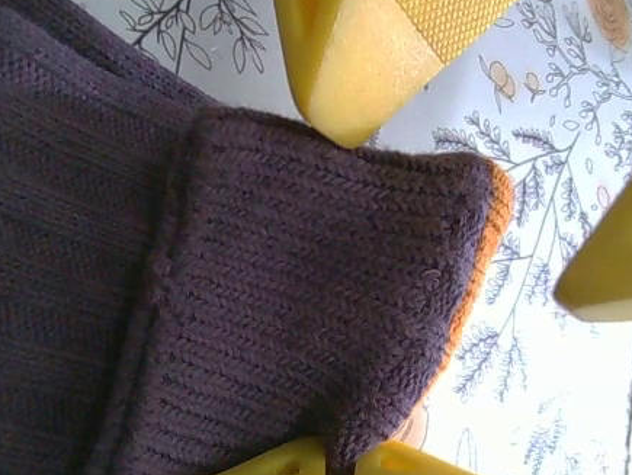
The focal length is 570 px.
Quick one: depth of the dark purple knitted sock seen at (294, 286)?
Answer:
~0.088 metres
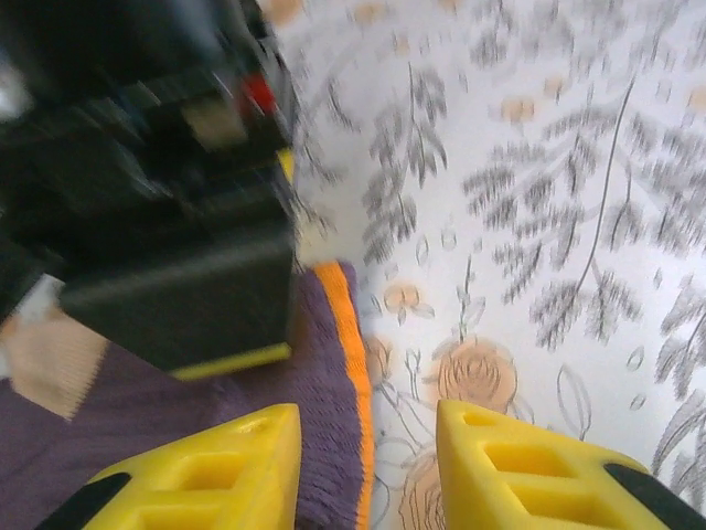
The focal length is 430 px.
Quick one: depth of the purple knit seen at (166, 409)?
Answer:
~0.162 metres
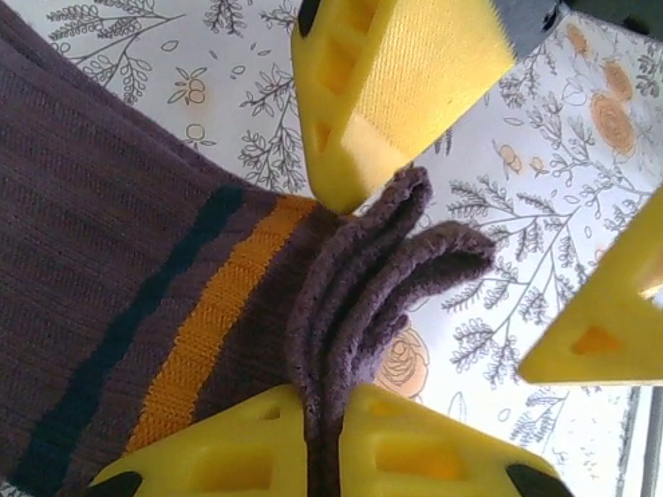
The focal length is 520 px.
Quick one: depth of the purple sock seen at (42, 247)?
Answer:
~0.125 metres
